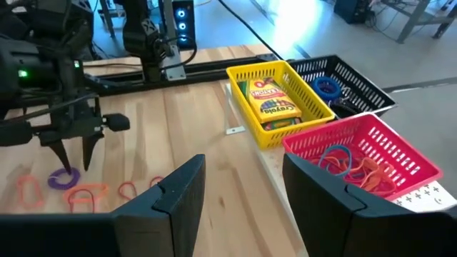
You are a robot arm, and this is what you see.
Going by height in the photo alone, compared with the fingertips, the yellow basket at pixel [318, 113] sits higher.
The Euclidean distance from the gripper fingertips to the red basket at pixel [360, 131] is 29 cm.
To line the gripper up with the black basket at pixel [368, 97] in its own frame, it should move 22 cm to the right and 3 cm down.
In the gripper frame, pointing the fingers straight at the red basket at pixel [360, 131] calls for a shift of 18 cm to the right and 7 cm down.
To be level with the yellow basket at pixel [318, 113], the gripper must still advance 23 cm.
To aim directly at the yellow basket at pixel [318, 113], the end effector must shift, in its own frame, down.
